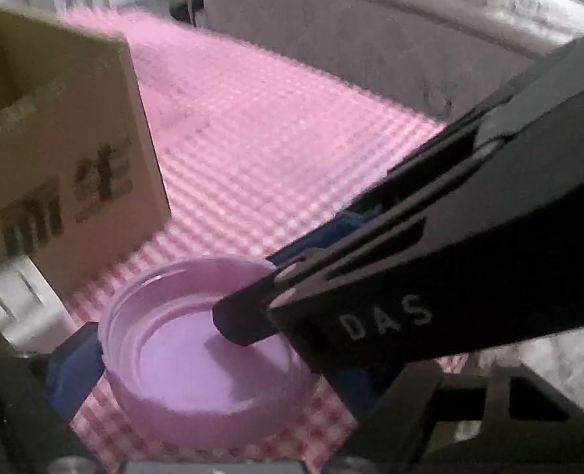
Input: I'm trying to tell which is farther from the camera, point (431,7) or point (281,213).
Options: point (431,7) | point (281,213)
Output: point (431,7)
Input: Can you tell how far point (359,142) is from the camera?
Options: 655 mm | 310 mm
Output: 310 mm
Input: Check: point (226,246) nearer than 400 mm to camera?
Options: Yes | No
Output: Yes
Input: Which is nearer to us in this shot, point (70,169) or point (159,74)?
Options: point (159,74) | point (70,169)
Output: point (70,169)
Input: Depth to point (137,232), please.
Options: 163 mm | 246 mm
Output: 246 mm
